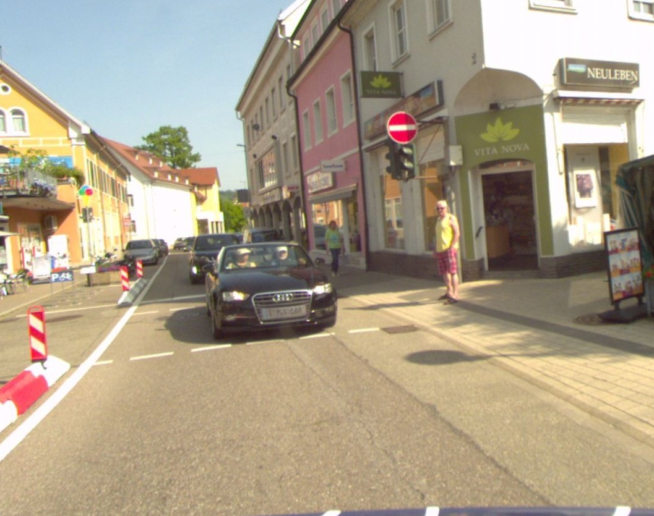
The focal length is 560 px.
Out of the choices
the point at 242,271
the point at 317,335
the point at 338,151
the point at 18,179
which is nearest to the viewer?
the point at 317,335

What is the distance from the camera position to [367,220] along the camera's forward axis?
17.1 metres

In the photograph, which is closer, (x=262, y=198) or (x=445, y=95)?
(x=445, y=95)

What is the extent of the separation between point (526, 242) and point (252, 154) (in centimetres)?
3166

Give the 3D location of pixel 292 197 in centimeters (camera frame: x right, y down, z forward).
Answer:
(-139, -301, 2839)

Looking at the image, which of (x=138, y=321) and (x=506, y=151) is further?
(x=138, y=321)

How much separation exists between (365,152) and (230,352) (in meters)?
9.23

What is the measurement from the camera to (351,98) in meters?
18.5

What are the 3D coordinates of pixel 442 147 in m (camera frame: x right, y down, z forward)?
(2.70, -2.52, 12.43)

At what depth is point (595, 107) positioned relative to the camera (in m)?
10.2

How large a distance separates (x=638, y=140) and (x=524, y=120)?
278cm

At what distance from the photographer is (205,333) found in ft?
33.0

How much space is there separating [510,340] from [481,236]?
4617mm

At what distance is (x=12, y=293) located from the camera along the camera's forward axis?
22.5 metres

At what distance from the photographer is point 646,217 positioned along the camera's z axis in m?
9.75

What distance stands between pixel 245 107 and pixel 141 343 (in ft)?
113

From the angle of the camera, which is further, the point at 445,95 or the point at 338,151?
the point at 338,151

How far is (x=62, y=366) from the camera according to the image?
8.58 m

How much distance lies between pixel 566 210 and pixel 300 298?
6348 millimetres

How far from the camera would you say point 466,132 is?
10.8 meters

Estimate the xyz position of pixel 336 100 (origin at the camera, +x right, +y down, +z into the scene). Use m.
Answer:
(0.47, -5.39, 19.26)

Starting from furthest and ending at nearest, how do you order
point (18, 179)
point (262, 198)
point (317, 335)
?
point (262, 198) → point (18, 179) → point (317, 335)

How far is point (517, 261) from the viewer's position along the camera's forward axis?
46.7 feet
